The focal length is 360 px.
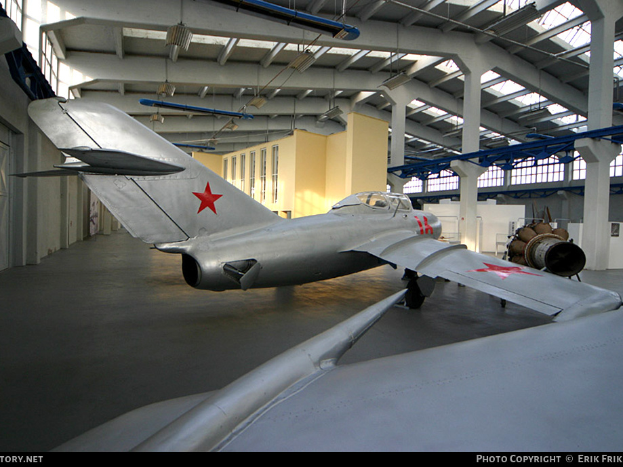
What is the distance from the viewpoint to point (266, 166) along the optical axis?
23017mm

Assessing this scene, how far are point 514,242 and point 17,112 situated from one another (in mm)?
12653

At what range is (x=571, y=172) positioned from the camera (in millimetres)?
28889

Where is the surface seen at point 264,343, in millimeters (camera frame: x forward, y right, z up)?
(4527, -595, -1393)

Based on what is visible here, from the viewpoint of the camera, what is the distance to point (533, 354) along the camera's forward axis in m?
1.63

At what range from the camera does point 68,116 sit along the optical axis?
13.7 ft

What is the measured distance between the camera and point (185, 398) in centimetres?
171

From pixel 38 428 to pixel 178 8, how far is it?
37.7 ft

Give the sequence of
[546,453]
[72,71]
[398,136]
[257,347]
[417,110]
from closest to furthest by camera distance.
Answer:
[546,453] → [257,347] → [72,71] → [398,136] → [417,110]

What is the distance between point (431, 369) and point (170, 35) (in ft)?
34.8

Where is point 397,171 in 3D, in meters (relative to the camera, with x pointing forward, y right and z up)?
(20.47, 4.87, 3.53)

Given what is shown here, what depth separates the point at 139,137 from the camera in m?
4.62

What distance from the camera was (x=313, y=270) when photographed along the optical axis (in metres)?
5.88

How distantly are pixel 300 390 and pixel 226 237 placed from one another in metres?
4.01

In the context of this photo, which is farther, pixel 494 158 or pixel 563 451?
pixel 494 158

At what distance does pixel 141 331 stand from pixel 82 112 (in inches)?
115

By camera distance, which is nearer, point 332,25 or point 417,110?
point 332,25

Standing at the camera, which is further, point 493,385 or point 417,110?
point 417,110

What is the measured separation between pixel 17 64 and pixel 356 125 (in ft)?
42.8

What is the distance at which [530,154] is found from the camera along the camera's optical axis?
16.0 m

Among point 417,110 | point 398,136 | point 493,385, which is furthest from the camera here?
point 417,110

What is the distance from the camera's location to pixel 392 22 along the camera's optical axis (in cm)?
1403

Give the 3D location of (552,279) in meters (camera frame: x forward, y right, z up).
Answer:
(4.52, 2.98, -0.57)
